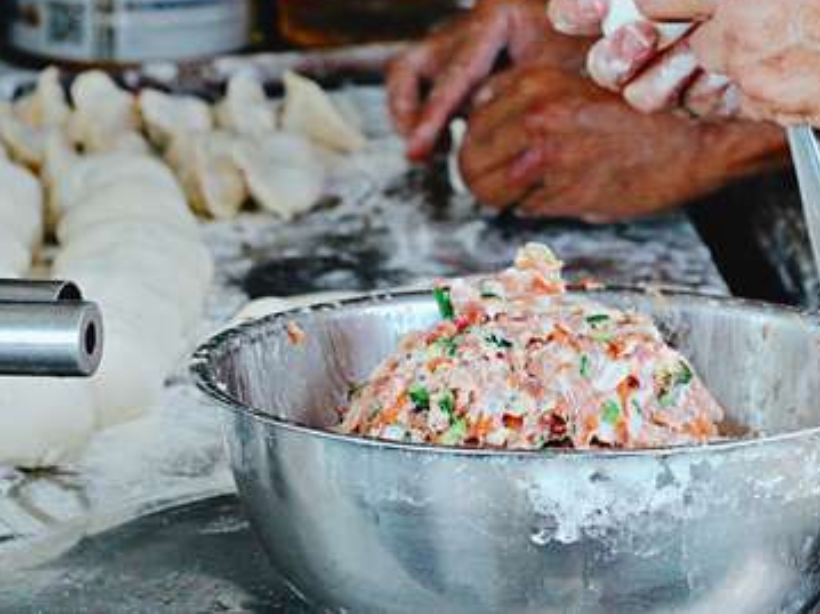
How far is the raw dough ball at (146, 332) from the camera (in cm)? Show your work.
Opposite edges: (93, 283), (162, 384)
Physical size ~ 10.2 cm
Apparent size = sqrt((162 - 93)**2 + (384 - 283)**2) = 122 px
Focal length ~ 2190 px
Depth = focal length * physical size / apparent size = 2190 * 10.2 / 122 = 183.1 cm
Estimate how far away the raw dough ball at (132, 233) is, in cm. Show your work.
Opposite edges: (59, 235), (200, 231)
Physical size ~ 13.1 cm
Apparent size = sqrt((200 - 59)**2 + (235 - 231)**2) = 141 px
Depth = focal length * physical size / apparent size = 2190 * 13.1 / 141 = 203.5 cm
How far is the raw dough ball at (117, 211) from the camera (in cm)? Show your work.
Opposite edges: (56, 230), (194, 216)
Physical size ~ 13.5 cm
Apparent size = sqrt((194 - 56)**2 + (230 - 216)**2) = 139 px
Depth = focal length * physical size / apparent size = 2190 * 13.5 / 139 = 212.7 cm
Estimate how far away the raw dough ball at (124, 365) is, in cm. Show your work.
Opposite edges: (128, 314), (99, 430)
Physical size ~ 9.2 cm
Apparent size = sqrt((128 - 99)**2 + (430 - 314)**2) = 120 px
Depth = focal length * physical size / apparent size = 2190 * 9.2 / 120 = 167.9 cm
